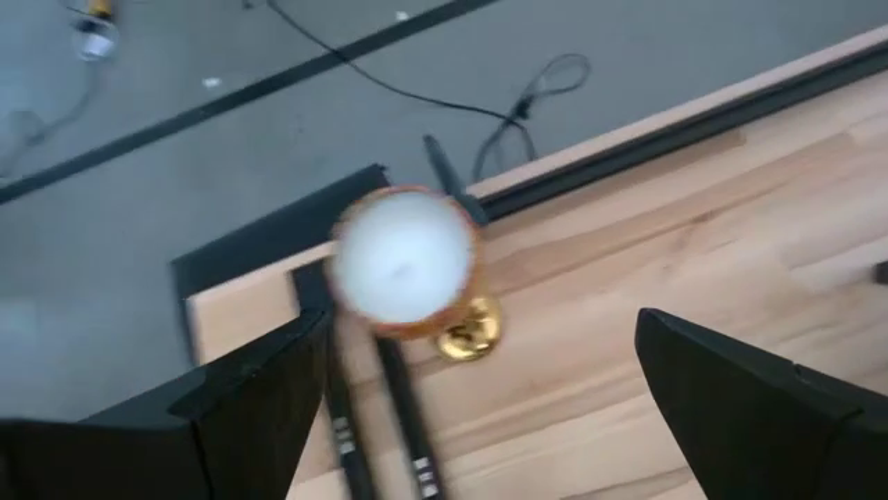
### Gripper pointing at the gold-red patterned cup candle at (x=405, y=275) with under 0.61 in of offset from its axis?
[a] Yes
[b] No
b

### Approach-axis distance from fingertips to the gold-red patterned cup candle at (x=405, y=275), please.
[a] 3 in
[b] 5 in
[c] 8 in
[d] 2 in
a

